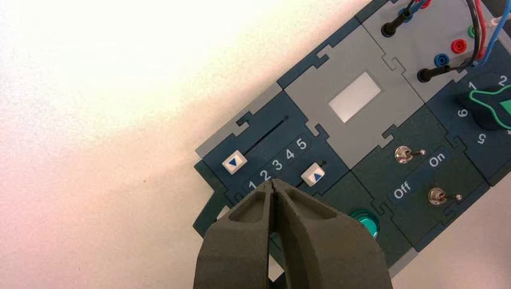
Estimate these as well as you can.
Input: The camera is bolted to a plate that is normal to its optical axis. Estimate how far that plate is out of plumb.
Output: 86°
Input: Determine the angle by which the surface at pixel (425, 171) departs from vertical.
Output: 89°
